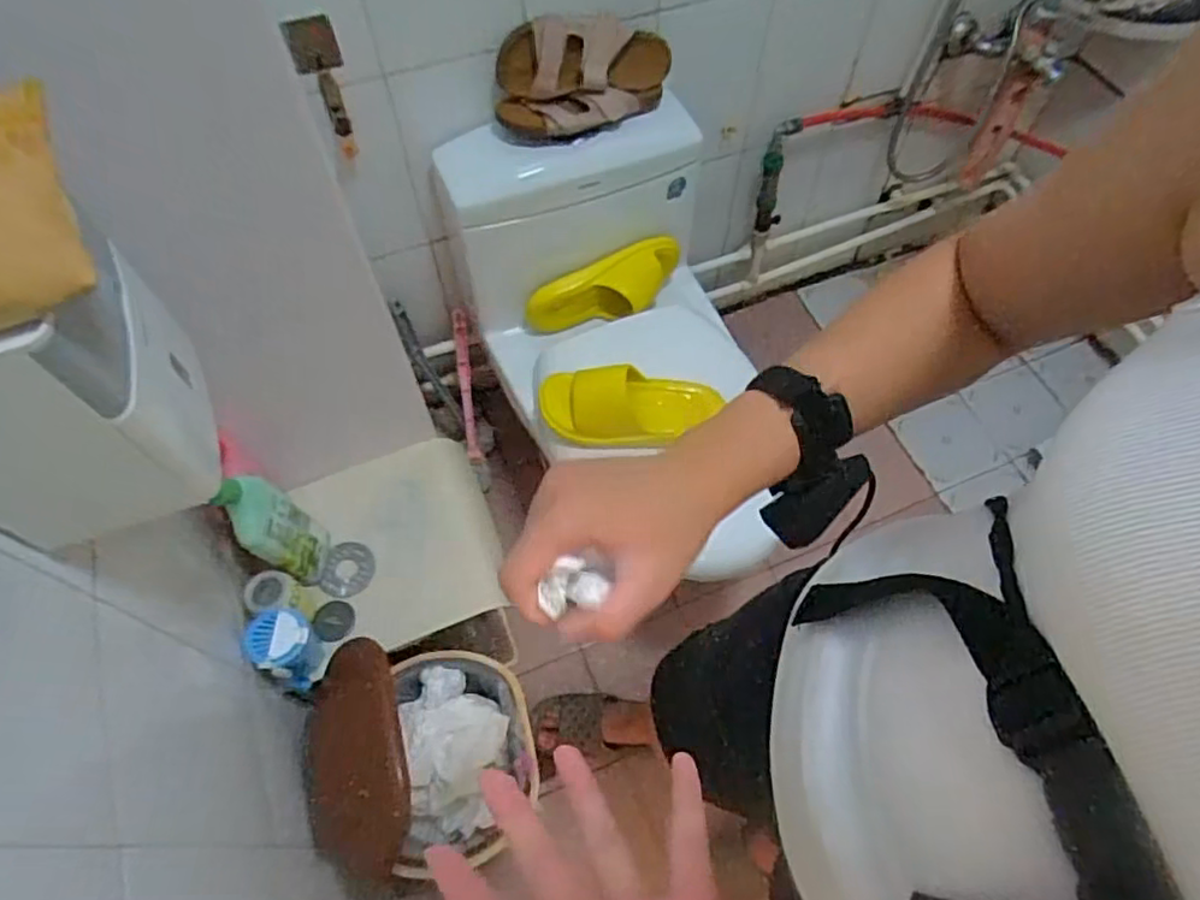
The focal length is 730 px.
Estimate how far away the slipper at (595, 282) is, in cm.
117.9
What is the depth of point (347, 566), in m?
1.031
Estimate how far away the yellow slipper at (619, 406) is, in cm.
106.7
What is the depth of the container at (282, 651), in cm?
92.1
